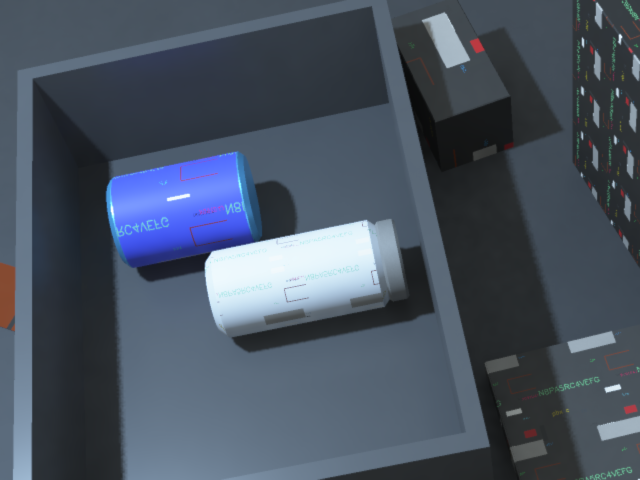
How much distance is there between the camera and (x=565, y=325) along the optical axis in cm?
94.9

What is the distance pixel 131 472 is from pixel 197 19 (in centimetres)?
45.9

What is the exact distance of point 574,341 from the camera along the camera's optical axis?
0.92 m

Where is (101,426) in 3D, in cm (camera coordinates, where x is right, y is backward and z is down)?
(-16.4, -96.1, 14.0)

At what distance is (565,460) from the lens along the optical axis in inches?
34.19

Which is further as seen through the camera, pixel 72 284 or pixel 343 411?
pixel 72 284

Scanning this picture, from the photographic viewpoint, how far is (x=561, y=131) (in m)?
1.05

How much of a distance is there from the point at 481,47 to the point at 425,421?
1.023 ft

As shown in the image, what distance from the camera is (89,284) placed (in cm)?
103.7

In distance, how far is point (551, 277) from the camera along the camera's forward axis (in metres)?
0.97

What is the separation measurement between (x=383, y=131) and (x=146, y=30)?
0.882 ft

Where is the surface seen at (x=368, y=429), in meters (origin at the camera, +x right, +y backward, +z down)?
(0.035, -0.923, 0.137)

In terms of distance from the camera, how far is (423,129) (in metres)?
1.06

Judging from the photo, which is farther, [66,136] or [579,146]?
[66,136]

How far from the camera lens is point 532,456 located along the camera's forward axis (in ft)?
2.87

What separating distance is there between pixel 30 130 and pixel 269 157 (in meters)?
0.21

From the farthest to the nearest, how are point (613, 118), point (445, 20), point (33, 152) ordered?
point (445, 20)
point (33, 152)
point (613, 118)
